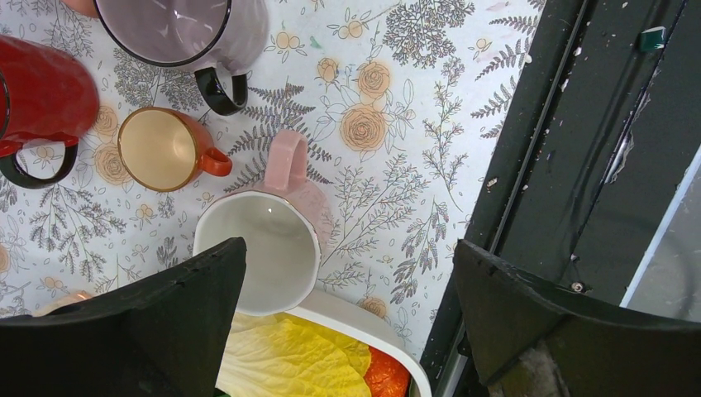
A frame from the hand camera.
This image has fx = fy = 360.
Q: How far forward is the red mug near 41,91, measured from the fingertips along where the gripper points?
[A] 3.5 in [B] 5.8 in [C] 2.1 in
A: B
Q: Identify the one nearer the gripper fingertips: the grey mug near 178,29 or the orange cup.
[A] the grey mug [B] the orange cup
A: B
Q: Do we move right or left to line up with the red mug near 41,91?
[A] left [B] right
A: A
